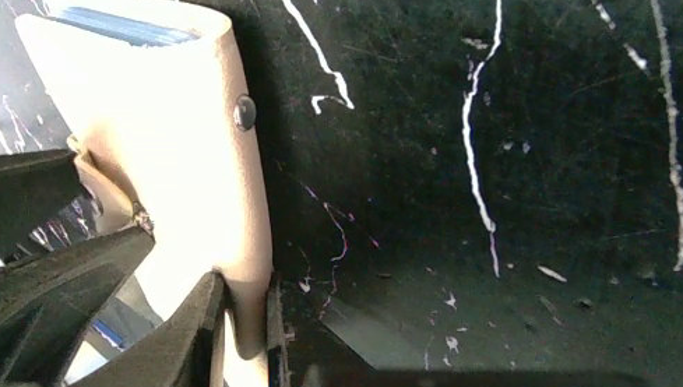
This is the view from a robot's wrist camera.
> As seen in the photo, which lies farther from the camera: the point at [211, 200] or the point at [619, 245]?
The point at [211, 200].
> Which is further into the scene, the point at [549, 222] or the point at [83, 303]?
The point at [83, 303].
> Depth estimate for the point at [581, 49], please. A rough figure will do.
8 centimetres.
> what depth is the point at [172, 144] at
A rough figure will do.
13 centimetres.
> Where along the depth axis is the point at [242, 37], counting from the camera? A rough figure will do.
12 centimetres.
